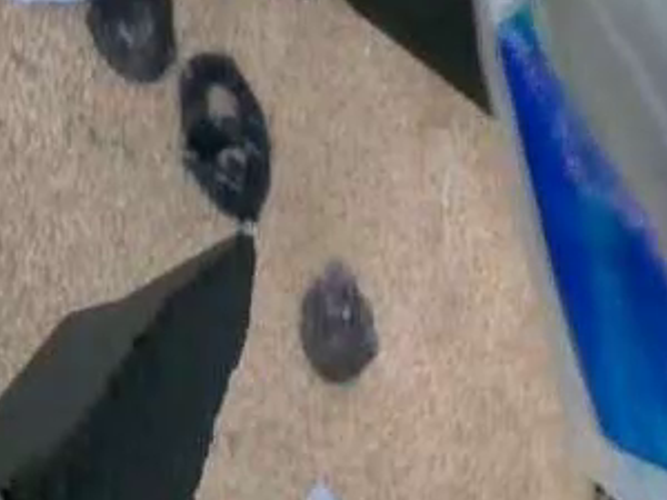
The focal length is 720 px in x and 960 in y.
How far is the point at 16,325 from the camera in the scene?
1.271 ft

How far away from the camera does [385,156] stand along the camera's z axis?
566mm

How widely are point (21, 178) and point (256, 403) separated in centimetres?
15.6

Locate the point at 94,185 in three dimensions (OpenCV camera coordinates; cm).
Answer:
(-12.6, -2.6, 42.4)

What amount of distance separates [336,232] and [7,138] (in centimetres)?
20.7

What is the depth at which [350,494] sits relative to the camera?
47.9cm

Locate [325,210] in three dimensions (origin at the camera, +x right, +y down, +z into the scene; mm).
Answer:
(-3, -21, 518)

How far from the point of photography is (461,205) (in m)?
0.612

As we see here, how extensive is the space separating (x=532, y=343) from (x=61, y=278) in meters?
0.391

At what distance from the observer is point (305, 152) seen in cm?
51.8

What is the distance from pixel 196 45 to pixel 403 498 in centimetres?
26.5

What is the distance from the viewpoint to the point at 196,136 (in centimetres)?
46.9

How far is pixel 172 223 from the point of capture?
0.447 m

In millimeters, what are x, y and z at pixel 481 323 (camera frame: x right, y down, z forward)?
(126, 47, 596)

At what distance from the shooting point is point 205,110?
47.5cm

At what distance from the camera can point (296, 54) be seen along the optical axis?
53.3 centimetres
